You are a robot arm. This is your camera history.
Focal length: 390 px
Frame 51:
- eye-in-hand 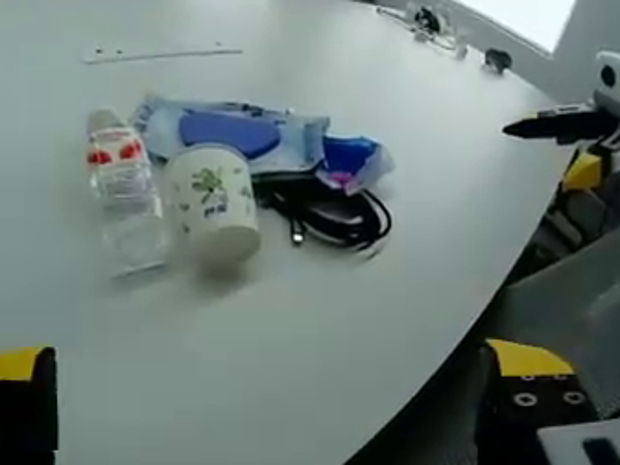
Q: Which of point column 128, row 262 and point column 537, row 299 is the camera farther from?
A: Point column 537, row 299
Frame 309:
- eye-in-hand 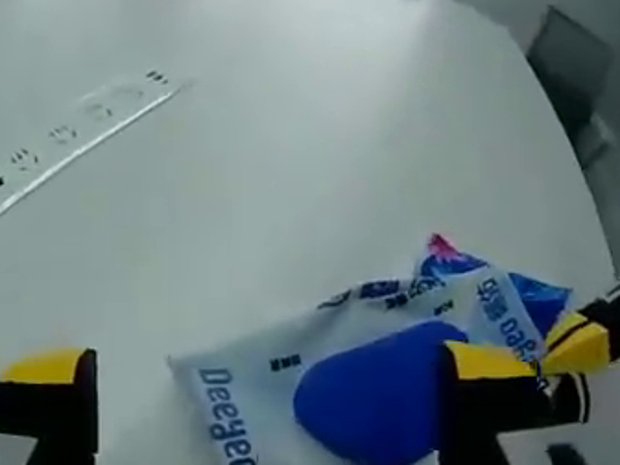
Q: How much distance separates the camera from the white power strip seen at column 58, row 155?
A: Roughly 0.247 metres
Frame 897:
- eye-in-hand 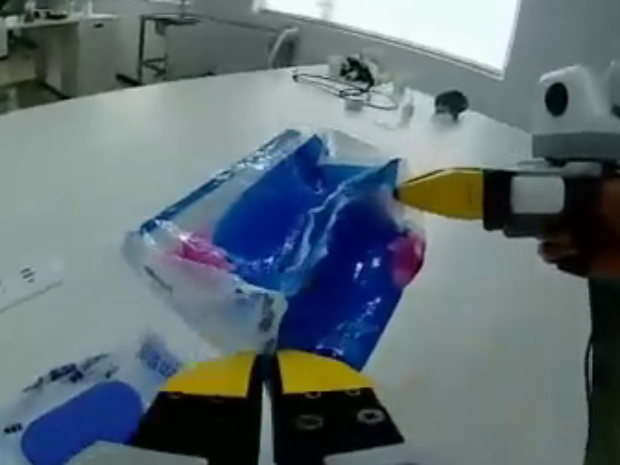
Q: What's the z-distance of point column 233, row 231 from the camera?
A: Roughly 0.155 metres
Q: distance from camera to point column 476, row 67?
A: Roughly 1.825 metres
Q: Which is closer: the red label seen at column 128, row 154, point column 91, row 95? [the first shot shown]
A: The red label seen at column 128, row 154
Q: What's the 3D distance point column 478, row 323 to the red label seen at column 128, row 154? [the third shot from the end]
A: Roughly 0.362 metres
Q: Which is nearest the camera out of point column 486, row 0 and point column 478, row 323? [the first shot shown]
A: Point column 478, row 323
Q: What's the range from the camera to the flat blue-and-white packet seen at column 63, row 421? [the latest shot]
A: Roughly 0.232 metres
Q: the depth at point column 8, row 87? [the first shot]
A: Roughly 0.361 metres
